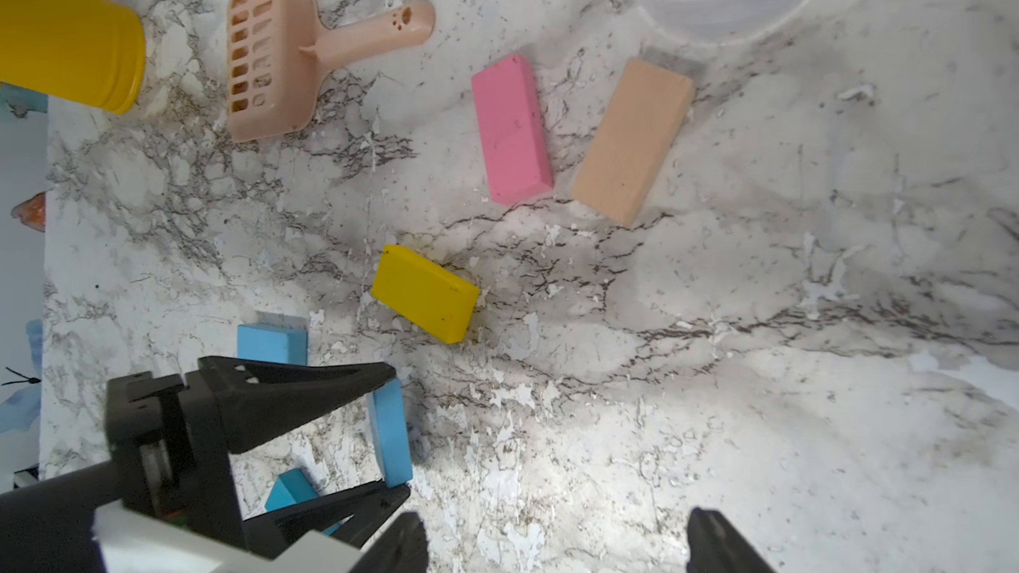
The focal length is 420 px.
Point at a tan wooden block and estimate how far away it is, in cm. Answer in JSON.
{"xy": [653, 95], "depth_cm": 17.4}
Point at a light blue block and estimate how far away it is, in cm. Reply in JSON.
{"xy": [385, 401], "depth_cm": 20.5}
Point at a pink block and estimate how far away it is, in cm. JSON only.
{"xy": [517, 170], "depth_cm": 20.0}
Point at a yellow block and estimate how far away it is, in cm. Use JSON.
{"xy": [427, 293], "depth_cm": 22.3}
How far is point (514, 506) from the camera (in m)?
0.221
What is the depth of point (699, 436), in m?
0.182
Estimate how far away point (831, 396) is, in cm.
16.1
